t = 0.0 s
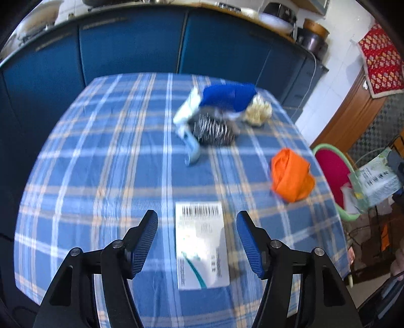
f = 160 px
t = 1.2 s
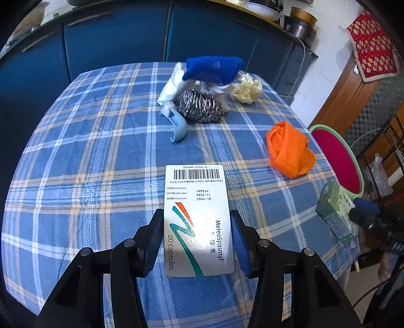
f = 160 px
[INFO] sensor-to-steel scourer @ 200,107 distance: 7.3in
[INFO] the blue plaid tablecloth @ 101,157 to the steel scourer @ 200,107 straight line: 5.4in
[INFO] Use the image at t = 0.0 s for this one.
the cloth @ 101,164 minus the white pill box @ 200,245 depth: 1.9in
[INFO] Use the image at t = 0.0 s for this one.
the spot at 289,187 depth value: 7.2in
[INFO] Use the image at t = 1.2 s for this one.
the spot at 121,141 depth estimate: 6.9in
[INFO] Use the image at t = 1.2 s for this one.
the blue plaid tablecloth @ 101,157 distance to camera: 6.2in
